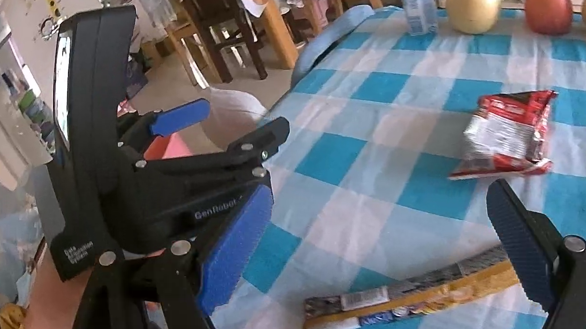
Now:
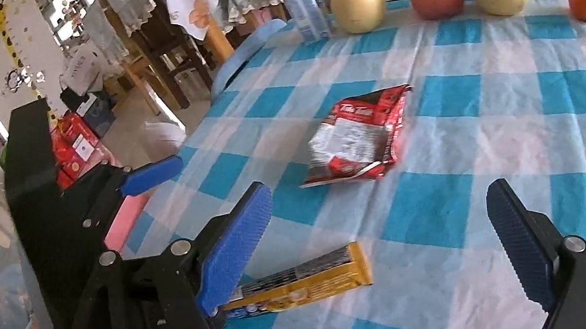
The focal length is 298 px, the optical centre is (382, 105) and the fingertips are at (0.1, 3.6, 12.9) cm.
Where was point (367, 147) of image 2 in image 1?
[518, 144]
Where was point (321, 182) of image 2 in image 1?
[477, 175]
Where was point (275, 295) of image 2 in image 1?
[433, 295]
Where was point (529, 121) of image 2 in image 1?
out of view
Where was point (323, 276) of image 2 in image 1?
[491, 271]
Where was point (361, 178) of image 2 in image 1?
[521, 174]
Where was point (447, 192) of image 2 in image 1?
out of view
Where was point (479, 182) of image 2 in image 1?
out of view
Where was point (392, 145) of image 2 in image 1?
[541, 146]
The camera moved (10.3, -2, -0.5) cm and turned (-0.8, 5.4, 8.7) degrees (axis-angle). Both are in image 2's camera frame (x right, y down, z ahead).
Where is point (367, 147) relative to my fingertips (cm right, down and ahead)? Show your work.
Same point in image 1: (518, 144)
Lens distortion: too large to triangulate
Estimated depth ~ 23.3 cm
Right of the camera = (x - centre x) * depth / focal length = (367 - 382) * 23.3 / 298 = -1.2 cm
Down from the camera = (y - centre y) * depth / focal length = (147 - 105) * 23.3 / 298 = 3.3 cm
Offset = (right, down, depth) - fingertips = (-1.2, 3.3, 23.3) - (0.1, 3.6, 12.9) = (-1.3, -0.3, 10.4) cm
Between the fingers? no
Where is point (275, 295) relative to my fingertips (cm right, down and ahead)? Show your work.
Same point in image 1: (433, 295)
Lens distortion: too large to triangulate
Estimated depth ~ 15.7 cm
Right of the camera ~ -7.0 cm
Down from the camera ~ 12.6 cm
Offset = (right, down, depth) - fingertips = (-7.0, 12.6, 15.7) - (0.1, 3.6, 12.9) = (-7.1, 9.0, 2.8) cm
Between the fingers? no
